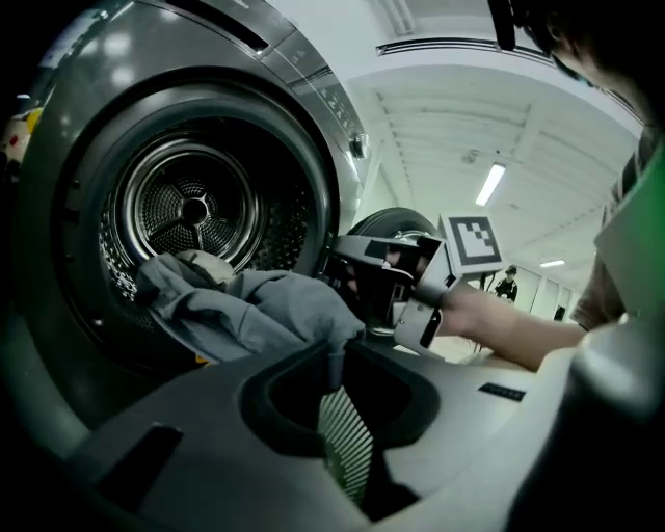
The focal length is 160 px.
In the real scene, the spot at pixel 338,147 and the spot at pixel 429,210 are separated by 4.91 m, point to point.
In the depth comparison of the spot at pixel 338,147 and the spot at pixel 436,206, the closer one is the spot at pixel 338,147.
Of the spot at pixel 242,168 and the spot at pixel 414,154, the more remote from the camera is the spot at pixel 414,154.
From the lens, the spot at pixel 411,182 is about 3.14 m away.
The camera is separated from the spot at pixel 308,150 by 0.24 m.
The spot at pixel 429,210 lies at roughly 4.05 m from the camera.
